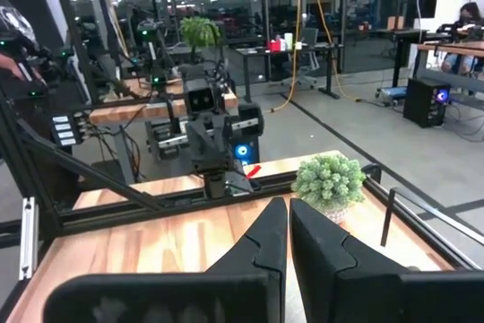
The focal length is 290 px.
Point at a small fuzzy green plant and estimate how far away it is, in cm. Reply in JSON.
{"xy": [331, 178], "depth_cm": 55.9}
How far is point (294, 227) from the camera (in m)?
0.09
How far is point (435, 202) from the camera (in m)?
2.13
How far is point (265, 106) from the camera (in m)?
4.61
